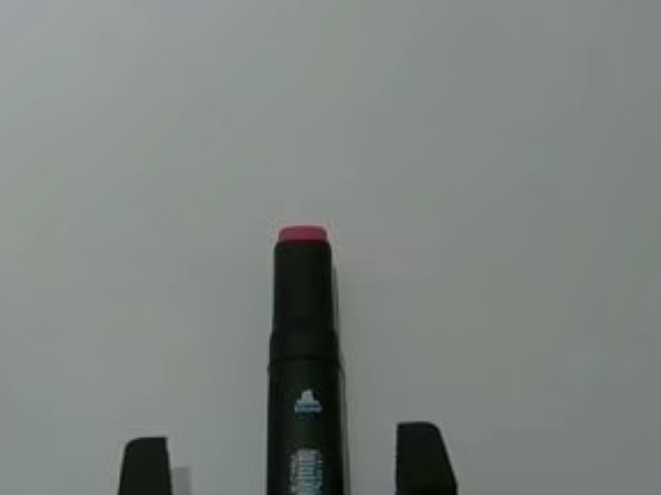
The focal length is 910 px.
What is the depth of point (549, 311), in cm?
21.2
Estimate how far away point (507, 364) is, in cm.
20.5
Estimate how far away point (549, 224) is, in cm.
22.8
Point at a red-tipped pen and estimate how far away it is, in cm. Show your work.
Position in the image: (302, 422)
Opposite edges: (268, 438), (344, 438)
Size in pixels = 344 − 268 = 76 px
Physical size ≈ 1.5 cm
Depth = focal length × physical size / size in pixels = 910 × 1.5 / 76 = 18.0 cm
